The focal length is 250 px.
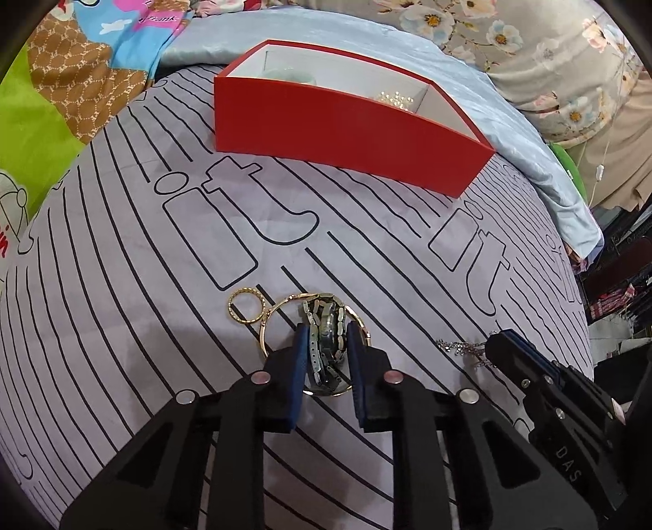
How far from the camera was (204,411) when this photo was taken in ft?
0.209

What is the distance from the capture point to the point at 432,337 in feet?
0.475

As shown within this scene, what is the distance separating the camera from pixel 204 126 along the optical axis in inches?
7.32

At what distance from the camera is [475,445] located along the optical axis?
0.139 ft

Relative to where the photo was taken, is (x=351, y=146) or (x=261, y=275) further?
(x=351, y=146)

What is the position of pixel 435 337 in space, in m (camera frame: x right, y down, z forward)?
(0.070, 0.047, 0.145)

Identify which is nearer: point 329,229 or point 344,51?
point 329,229

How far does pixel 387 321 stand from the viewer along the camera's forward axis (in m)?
0.143

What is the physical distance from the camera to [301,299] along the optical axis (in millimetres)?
136

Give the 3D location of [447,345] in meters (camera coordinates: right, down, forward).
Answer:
(0.079, 0.052, 0.144)

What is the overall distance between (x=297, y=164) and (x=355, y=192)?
51 millimetres

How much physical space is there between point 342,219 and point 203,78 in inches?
11.47

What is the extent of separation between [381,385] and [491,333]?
5.35 inches

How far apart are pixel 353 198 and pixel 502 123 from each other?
523 mm

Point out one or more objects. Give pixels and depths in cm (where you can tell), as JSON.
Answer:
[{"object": "watch", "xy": [326, 338], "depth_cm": 11.6}, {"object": "big gold bangle", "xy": [269, 322]}, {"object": "striped sheet", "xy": [143, 326], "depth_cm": 10.5}]

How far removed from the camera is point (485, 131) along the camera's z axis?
0.310 m

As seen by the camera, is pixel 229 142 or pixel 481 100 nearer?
pixel 229 142

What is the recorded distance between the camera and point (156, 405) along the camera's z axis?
8.9cm
